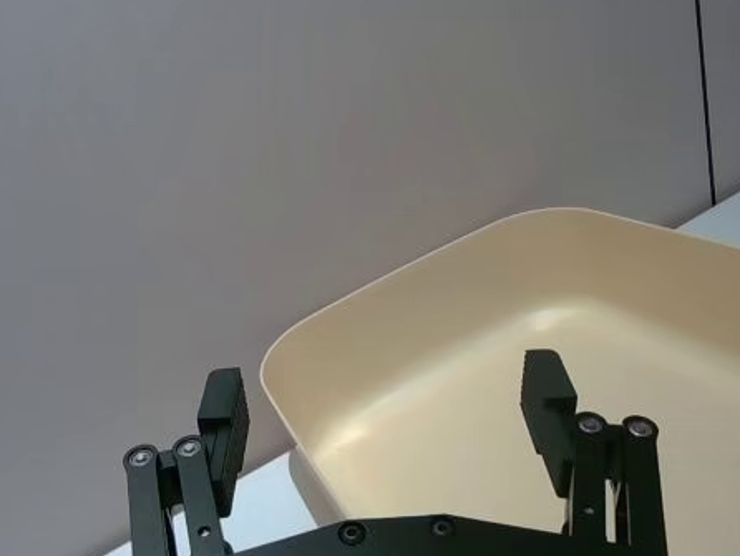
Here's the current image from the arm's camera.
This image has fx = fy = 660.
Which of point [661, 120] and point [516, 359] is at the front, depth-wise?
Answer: Point [516, 359]
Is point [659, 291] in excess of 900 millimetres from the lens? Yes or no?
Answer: No
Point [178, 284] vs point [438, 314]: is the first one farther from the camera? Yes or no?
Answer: No
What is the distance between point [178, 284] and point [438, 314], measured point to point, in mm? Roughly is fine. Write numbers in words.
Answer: One hundred seventy-one millimetres
